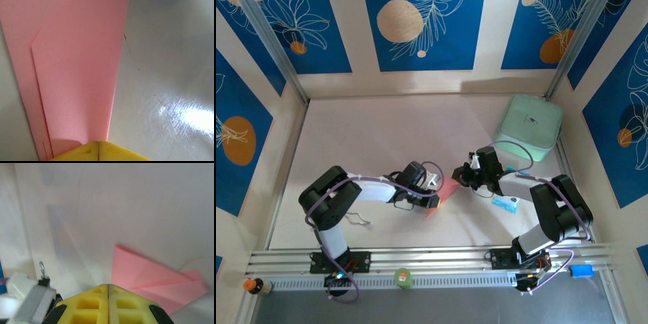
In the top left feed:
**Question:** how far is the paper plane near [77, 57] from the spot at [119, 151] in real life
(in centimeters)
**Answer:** ~4.7 cm

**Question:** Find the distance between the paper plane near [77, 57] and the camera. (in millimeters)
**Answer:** ~85 mm

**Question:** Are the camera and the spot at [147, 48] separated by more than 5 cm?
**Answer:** yep

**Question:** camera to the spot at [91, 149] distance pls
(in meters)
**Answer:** ~0.080 m

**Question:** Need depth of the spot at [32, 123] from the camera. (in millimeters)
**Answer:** ~72 mm

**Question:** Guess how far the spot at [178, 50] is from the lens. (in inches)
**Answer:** ~5.9 in

